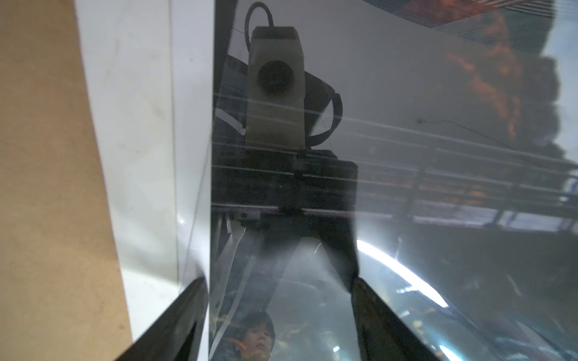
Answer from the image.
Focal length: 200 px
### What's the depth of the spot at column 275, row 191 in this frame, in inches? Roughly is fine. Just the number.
3

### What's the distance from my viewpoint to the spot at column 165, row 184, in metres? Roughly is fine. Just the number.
0.07

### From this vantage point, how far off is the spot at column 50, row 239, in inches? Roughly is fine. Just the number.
3

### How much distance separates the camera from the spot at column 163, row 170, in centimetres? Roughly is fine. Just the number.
7

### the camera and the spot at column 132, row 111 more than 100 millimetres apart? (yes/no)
No.

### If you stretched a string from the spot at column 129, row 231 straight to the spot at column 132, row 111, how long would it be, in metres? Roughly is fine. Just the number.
0.05

